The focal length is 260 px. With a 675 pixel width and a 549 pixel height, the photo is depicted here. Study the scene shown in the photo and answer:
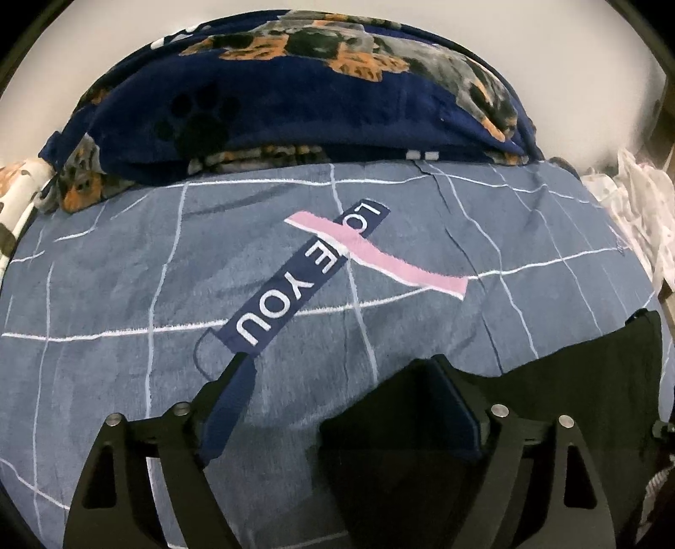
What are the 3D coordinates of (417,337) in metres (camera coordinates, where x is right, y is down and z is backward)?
(0.046, 0.030, -0.143)

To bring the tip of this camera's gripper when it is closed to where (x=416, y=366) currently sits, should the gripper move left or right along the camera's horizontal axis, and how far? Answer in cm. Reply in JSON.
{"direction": "right", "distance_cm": 4.1}

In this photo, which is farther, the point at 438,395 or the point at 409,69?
the point at 409,69

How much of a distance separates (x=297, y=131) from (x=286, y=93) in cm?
3.8

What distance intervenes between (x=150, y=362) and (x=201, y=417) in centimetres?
8.0

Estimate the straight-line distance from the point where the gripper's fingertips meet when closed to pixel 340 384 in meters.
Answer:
0.02

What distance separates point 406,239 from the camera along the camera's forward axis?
0.18 m

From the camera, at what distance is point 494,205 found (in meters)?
0.23

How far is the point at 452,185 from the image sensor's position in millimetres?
238

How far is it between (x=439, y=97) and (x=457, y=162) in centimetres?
9.4

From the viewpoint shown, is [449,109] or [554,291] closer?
[554,291]

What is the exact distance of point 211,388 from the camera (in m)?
0.08

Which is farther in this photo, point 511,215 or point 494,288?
point 511,215

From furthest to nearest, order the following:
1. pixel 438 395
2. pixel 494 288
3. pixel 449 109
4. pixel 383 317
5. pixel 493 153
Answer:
pixel 493 153, pixel 449 109, pixel 494 288, pixel 383 317, pixel 438 395

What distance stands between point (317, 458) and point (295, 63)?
0.29 m

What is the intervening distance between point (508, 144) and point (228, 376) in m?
0.42

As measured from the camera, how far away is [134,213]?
0.523 ft

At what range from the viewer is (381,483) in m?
0.09

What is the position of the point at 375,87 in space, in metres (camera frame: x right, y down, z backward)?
(0.034, -0.183, -0.187)

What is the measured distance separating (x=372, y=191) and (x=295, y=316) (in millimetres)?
132

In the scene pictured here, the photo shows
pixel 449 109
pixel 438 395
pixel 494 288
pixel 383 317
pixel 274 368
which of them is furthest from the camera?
pixel 449 109

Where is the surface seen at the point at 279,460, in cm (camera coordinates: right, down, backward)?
(-2.7, 8.1, -9.9)

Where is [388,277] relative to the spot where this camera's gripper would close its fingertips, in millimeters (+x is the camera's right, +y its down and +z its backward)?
(33, -40, -33)

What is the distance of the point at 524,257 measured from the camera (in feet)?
0.64

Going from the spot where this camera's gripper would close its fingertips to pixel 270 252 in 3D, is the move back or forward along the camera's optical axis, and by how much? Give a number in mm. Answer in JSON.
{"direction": "forward", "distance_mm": 33}

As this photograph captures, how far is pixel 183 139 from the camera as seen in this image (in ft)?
0.56

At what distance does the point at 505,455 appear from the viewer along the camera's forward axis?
0.05 metres
